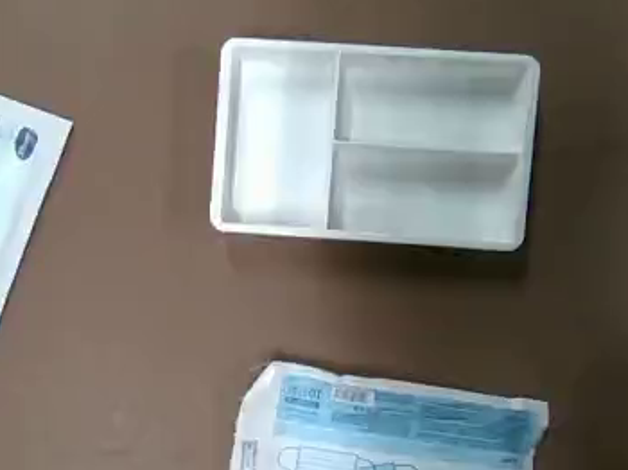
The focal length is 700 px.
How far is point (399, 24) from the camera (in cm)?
54.2
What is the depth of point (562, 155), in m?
0.543
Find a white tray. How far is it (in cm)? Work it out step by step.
Pixel: (345, 142)
Edges: (217, 132), (529, 153)
Size in pixels = √((529 − 217)² + (153 − 132)²) = 313 px
True size ≈ 23.3 cm
Depth = focal length × true size ÷ size in pixels = 700 × 23.3 ÷ 313 = 52.1 cm
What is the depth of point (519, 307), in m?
0.552
